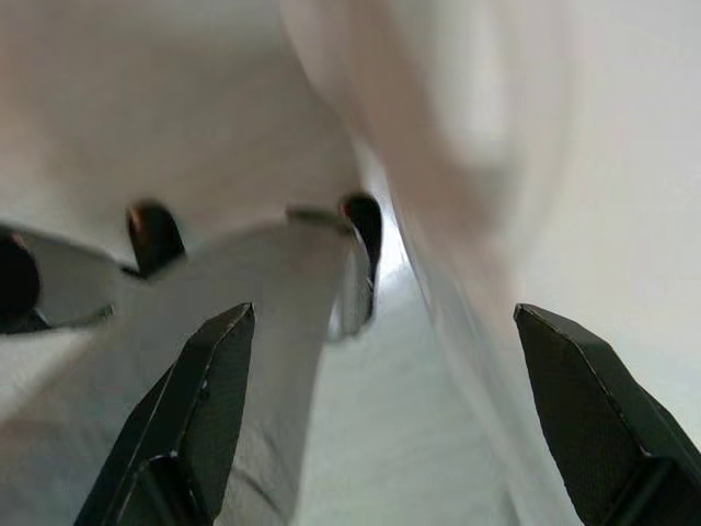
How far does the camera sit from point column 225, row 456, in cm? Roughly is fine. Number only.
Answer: 9
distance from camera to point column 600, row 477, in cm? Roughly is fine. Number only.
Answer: 8
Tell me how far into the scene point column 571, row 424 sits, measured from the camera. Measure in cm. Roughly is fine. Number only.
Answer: 9
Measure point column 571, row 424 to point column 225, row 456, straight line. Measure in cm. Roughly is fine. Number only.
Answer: 7
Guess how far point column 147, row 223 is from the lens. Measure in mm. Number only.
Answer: 635
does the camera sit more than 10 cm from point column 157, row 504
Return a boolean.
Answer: false
